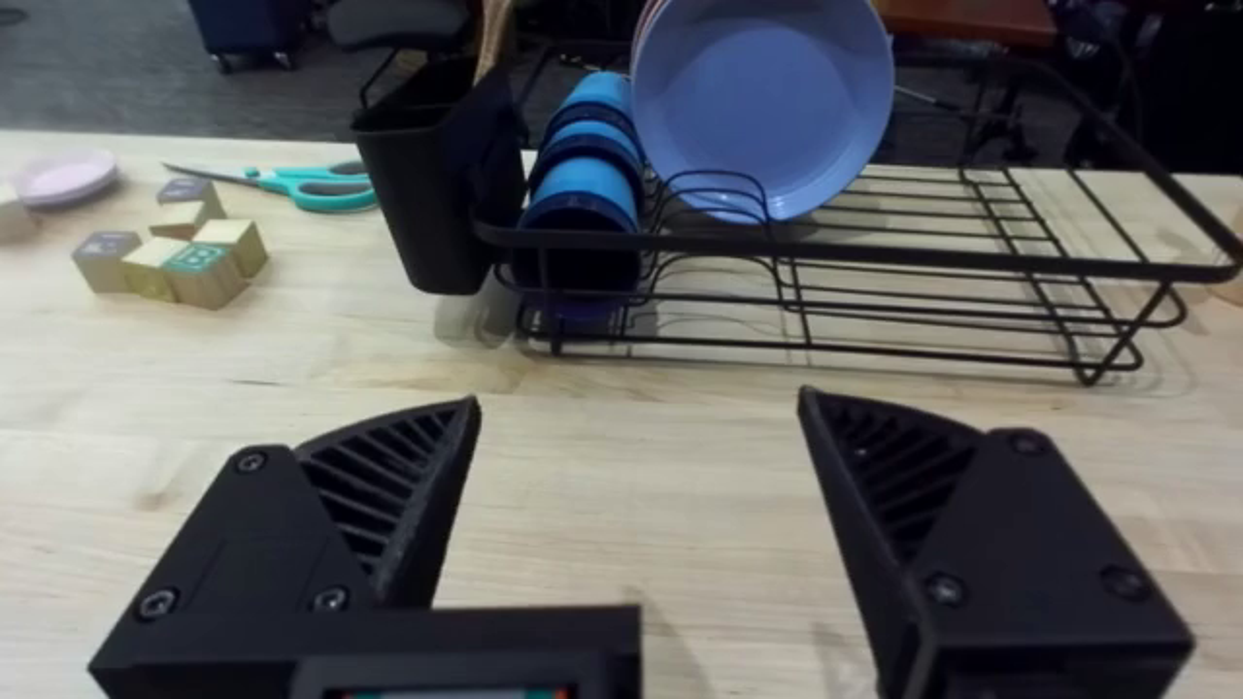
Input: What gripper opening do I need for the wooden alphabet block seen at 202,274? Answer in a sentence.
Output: The wooden alphabet block seen at 202,274 is approximately 0.039 m in width.
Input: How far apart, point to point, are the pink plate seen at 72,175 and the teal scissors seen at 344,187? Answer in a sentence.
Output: The straight-line distance between the pink plate seen at 72,175 and the teal scissors seen at 344,187 is 0.232 m.
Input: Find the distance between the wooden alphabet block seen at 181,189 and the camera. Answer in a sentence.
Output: In this image, the depth of the wooden alphabet block seen at 181,189 is roughly 0.523 m.
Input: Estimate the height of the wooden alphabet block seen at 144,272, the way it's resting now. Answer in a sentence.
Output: In this pose, the height of the wooden alphabet block seen at 144,272 is 0.031 m.
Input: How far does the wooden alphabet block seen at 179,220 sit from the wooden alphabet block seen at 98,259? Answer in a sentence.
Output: As the crow flies, the wooden alphabet block seen at 98,259 to the wooden alphabet block seen at 179,220 is 0.055 m.
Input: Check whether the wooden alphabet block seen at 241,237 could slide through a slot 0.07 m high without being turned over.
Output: Yes.
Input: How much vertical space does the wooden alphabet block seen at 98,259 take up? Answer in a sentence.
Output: In this pose, the height of the wooden alphabet block seen at 98,259 is 0.031 m.
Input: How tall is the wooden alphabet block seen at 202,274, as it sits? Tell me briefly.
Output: The wooden alphabet block seen at 202,274 stands 0.031 m high.
